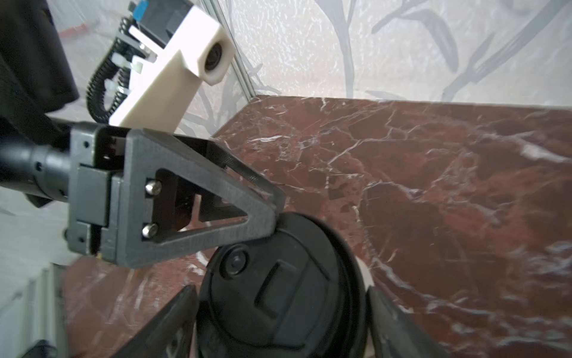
the black lid range from camera (inches):
3.4
